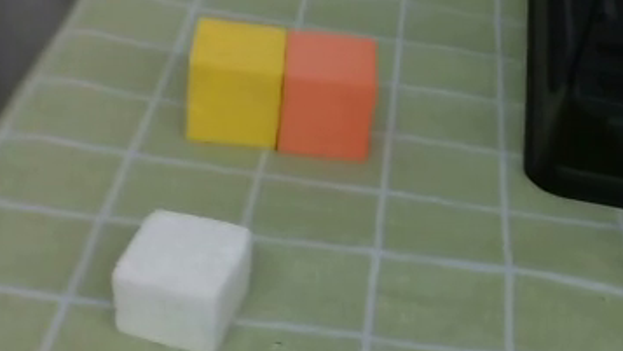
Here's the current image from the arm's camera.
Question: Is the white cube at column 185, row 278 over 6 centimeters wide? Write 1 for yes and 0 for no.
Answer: 0

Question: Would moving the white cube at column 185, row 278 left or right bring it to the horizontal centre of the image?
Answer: Right.

